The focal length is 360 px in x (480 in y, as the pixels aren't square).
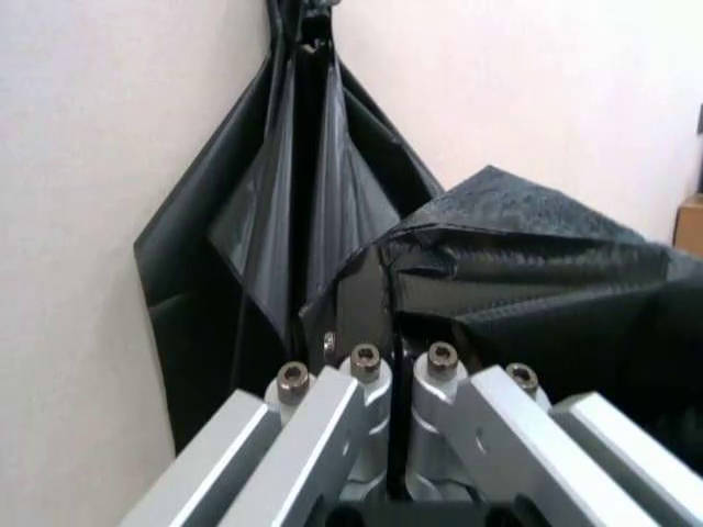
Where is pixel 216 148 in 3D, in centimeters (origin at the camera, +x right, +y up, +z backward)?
(-9.7, 6.5, -26.0)

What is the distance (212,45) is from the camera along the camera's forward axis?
266 millimetres

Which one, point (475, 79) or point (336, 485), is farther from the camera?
point (475, 79)

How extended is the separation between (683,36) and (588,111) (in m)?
0.670

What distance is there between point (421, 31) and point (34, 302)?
409 millimetres

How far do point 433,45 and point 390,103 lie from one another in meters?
0.090

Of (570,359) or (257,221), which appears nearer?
(570,359)

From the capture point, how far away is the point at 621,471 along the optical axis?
0.221 feet

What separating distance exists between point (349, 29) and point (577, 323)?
317 mm

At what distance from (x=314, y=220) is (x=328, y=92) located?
0.269 ft

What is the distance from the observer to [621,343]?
0.112m

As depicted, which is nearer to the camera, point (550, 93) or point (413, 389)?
point (413, 389)

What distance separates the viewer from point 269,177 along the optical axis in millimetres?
247

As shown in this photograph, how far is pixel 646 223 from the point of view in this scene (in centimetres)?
115.2

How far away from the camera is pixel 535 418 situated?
70 mm

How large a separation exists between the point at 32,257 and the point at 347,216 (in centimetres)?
19.9

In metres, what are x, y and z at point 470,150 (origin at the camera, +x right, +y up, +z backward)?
(0.172, 0.125, -0.508)

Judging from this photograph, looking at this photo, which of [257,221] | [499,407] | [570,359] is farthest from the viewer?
[257,221]

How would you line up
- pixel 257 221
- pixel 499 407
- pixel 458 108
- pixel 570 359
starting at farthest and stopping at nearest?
1. pixel 458 108
2. pixel 257 221
3. pixel 570 359
4. pixel 499 407

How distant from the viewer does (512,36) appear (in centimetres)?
53.1

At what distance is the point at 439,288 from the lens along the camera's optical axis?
127mm

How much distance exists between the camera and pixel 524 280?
4.80 inches

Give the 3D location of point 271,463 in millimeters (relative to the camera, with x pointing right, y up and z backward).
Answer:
(-14, -27, -66)
